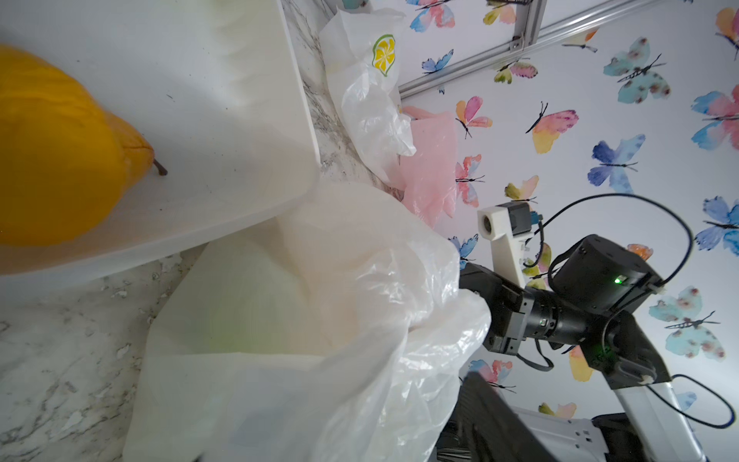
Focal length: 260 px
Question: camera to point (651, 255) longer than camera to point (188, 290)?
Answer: Yes.

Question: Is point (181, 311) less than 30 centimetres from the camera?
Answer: Yes.

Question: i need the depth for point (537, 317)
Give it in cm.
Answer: 26.7

